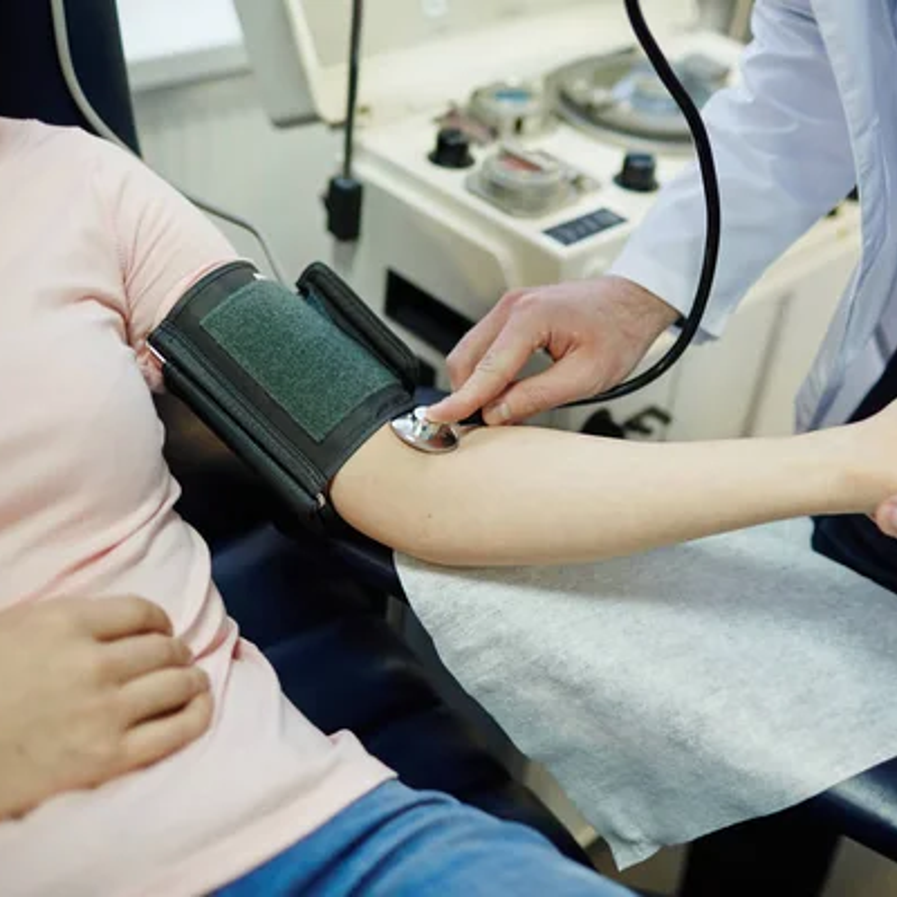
Q: Straight-line distance, the blood pressure cuff at pixel (285, 375) to the surface at (106, 546)?
[A] 73 millimeters
[B] 133 millimeters
[C] 244 millimeters
[D] 447 millimeters
A: [B]
Q: Let me know the depth of the blood pressure cuff at pixel (285, 375).
[A] 972 millimeters
[B] 579 millimeters
A: [A]
Q: I'm wondering how far the white paper on armrest at pixel (700, 678) is from the surface at (563, 559).
[A] 46 millimeters
[B] 21 millimeters
[C] 101 millimeters
[D] 10 millimeters
A: [C]
Q: Please report the distance between the lens and the white paper on armrest at pixel (700, 678).
[A] 935 millimeters
[B] 655 millimeters
A: [A]
Q: In this picture, how far from the camera is the surface at (882, 111)?
[A] 5220 millimeters
[B] 3016 millimeters
[C] 1743 millimeters
[D] 1007 millimeters
A: [D]
Q: How far away does the surface at (563, 559) sit from the point where this was shot?
[A] 474 millimeters
[B] 969 millimeters
A: [B]
Q: From the camera, how far is the surface at (75, 714)?
[A] 2507 millimeters
[B] 1466 millimeters
[C] 857 millimeters
[D] 501 millimeters
A: [C]
Q: What depth does the camera see the surface at (106, 546) at?
[A] 1402 millimeters
[B] 945 millimeters
[C] 636 millimeters
A: [B]
